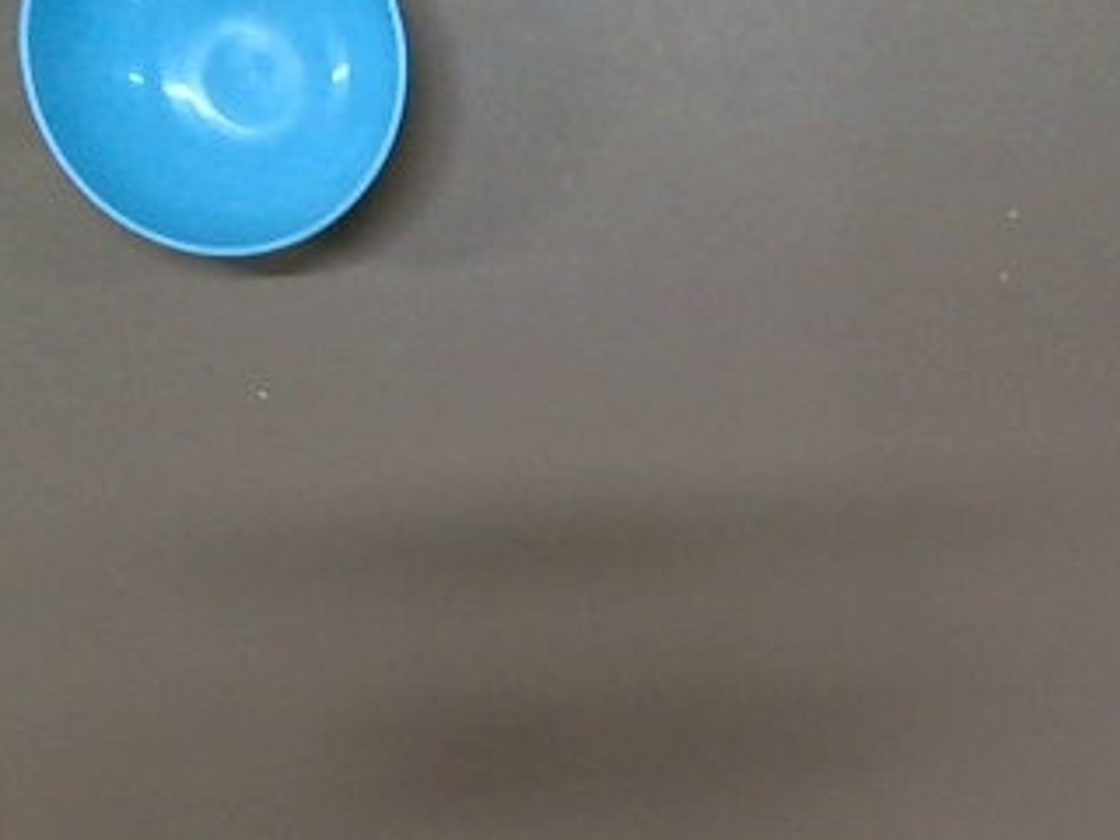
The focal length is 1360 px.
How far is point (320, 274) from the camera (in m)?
0.537
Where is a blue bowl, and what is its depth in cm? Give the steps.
Location: (208, 15)
Opposite edges: (22, 54), (407, 54)
Apparent span = 407 - 22 = 385 px
Real span ≈ 13.3 cm
Depth = focal length · real span / apparent span = 1360 · 13.3 / 385 = 47.0 cm
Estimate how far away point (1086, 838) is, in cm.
60.3
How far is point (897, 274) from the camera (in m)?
0.540
